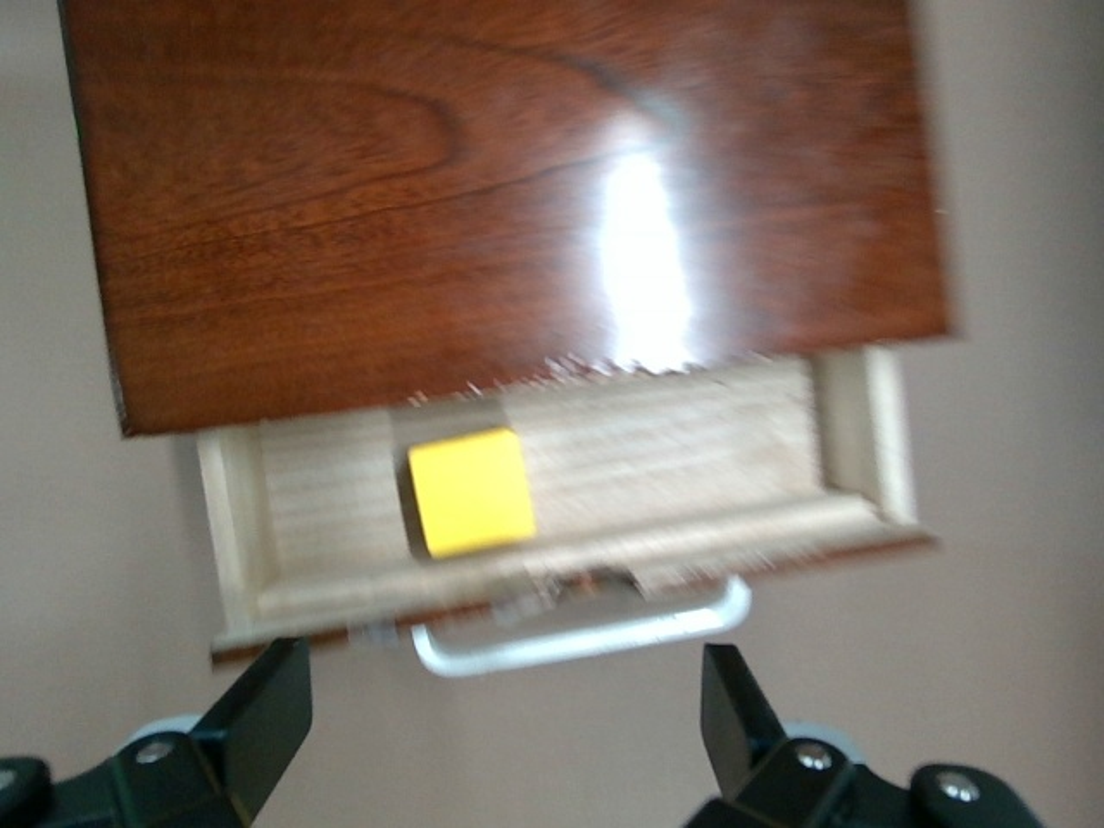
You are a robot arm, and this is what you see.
Which side of the handle, left or right in the camera view, faces away from the yellow block at (x=470, y=478)?
Answer: right
With x increasing toward the image's left edge, which of the handle or the yellow block at (x=470, y=478) has the smaller x?
Answer: the handle
